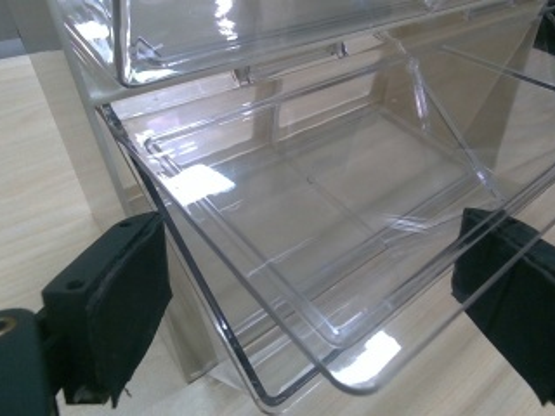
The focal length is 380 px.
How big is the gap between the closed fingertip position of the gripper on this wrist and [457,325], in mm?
140

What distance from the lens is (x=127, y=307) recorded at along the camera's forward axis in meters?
0.07

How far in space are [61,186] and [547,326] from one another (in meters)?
0.27

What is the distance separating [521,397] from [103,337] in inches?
7.86

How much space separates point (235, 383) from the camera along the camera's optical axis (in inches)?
6.83

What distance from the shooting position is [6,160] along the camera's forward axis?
0.849 ft

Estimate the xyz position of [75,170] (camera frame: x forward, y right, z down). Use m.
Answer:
(0.237, -0.129, -0.024)

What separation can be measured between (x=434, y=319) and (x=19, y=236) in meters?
0.24

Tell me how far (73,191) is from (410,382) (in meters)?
0.23

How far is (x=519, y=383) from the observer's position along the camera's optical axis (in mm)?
186

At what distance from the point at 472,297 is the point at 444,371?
12.3 centimetres

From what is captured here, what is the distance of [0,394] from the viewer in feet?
0.16

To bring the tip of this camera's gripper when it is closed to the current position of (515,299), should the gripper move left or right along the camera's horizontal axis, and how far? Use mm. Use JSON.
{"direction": "right", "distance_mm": 41}

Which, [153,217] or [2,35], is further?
[2,35]

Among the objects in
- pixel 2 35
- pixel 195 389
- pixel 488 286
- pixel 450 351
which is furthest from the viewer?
pixel 2 35

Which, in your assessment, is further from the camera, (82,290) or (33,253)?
(33,253)

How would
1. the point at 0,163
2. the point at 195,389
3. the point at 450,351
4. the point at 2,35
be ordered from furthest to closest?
the point at 2,35 > the point at 0,163 > the point at 450,351 > the point at 195,389

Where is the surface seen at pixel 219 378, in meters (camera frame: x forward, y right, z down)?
(0.175, -0.027, 0.080)

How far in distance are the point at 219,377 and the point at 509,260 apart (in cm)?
14.0

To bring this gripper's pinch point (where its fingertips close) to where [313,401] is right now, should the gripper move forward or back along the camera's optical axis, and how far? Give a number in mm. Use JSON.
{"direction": "forward", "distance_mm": 59}

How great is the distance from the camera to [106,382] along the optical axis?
68 mm

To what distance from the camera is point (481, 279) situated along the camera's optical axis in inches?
3.40

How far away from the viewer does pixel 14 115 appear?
11.58 inches

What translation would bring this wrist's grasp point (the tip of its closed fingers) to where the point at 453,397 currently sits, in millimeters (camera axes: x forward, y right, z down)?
(65, 76, 83)

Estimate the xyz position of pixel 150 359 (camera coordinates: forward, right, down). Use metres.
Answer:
(0.178, -0.061, 0.072)

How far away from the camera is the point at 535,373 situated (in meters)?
0.07
